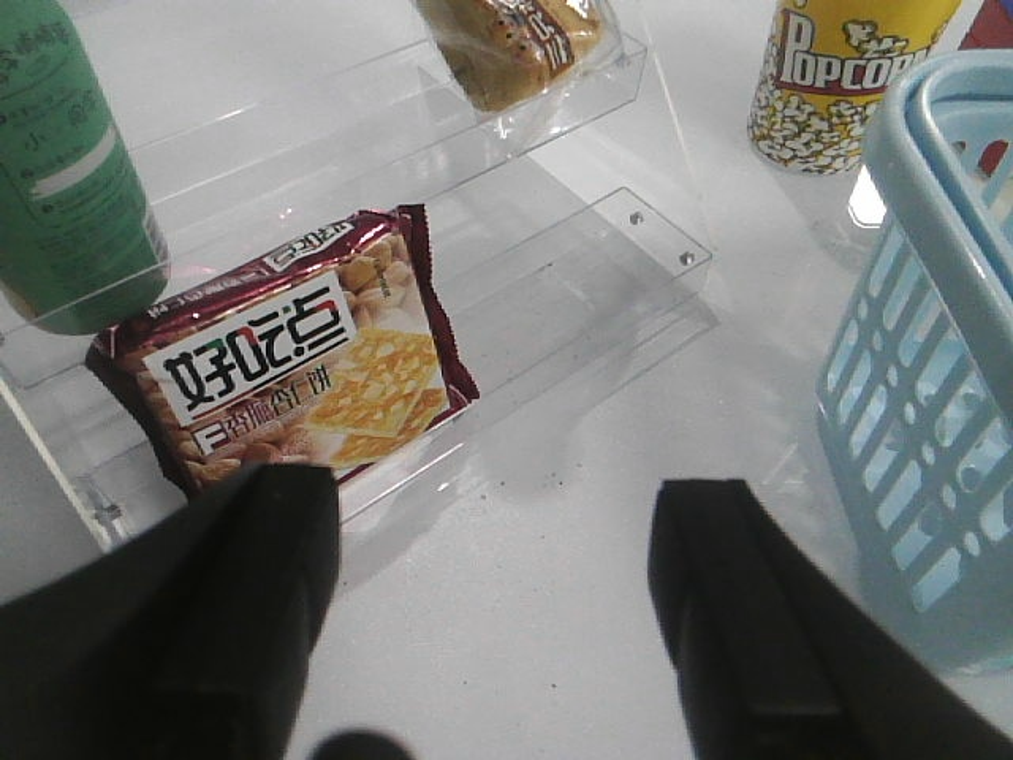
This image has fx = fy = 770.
If a cord tied at the lens exactly reached the green bottle at (x=83, y=249), would it be too short for the popcorn cup at (x=834, y=56)?
Yes
Which side of centre, left or right, is the only one the popcorn cup at (x=834, y=56) is absent from?
Left
For a person standing where the camera is and facing the same way, which hand, right or left, is farther from the popcorn cup at (x=834, y=56)?
Left
Pulled directly away from the camera, would the popcorn cup at (x=834, y=56) lead the way ahead of the green bottle at (x=83, y=249)?
Yes
If this picture were rotated 90 degrees clockwise, which of the maroon cracker packet at (x=311, y=355) or the popcorn cup at (x=834, y=56) would be further left?
The maroon cracker packet
Moving sideways, through which edge could the green bottle at (x=83, y=249) leave the frame after the shorter trip: left or right?
Left
